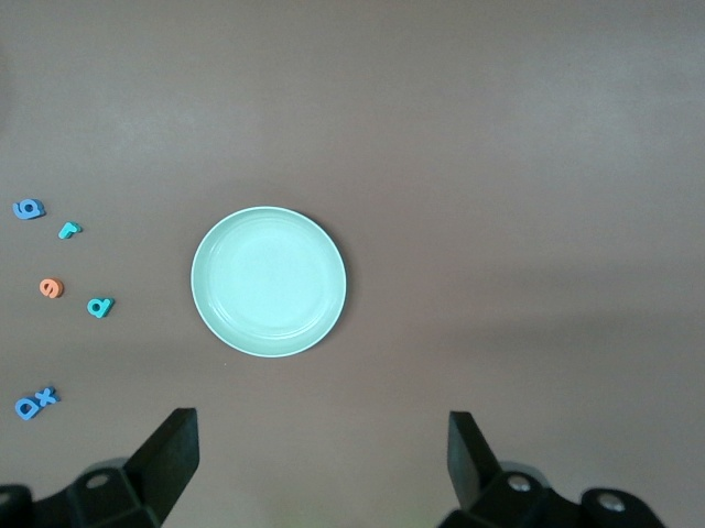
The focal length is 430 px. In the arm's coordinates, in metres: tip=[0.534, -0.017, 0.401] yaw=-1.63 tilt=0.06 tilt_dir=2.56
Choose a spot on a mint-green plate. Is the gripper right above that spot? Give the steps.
Mint-green plate: at (268, 270)
Going straight down, the gripper lands at: (353, 259)
Error right in the picture ~ -0.112 m
Error up in the picture ~ -0.014 m
Picture right, in the arm's axes = (cos(yaw), sin(yaw)) = (cos(-1.63), sin(-1.63)) = (-0.059, -0.998)
Picture up, in the arm's axes = (-sin(yaw), cos(yaw)) = (0.998, -0.059)
Move = error right * picture right + error up * picture up = -0.112 * (-0.059, -0.998) + (-0.014) * (0.998, -0.059) = (-0.007, 0.113) m
Target = tip + move = (0.534, -0.017) + (-0.007, 0.113) = (0.527, 0.096) m
Distance to move = sqrt((-0.007)**2 + 0.113**2) = 0.113 m
Lined up (within 0.02 m)? 0.113 >= 0.02, so no
